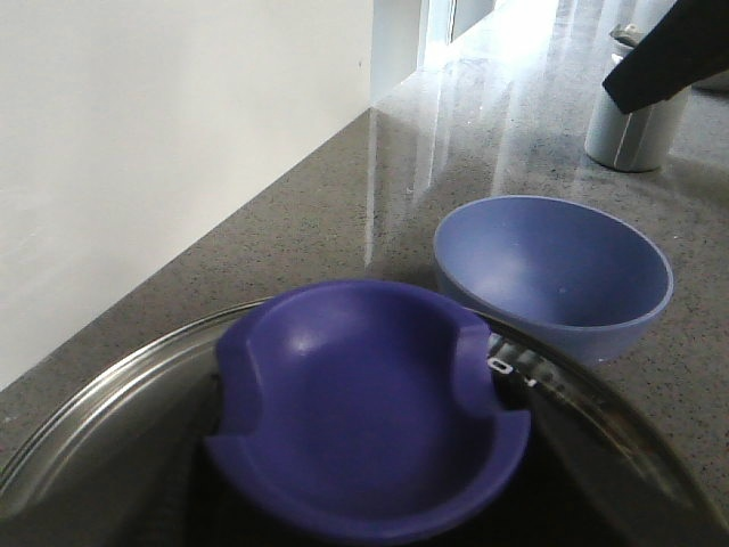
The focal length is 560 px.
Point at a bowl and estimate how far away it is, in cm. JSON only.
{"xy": [368, 432], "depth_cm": 9.8}
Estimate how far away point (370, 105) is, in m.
0.747
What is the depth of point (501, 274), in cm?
43.1
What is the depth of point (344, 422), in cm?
10.0
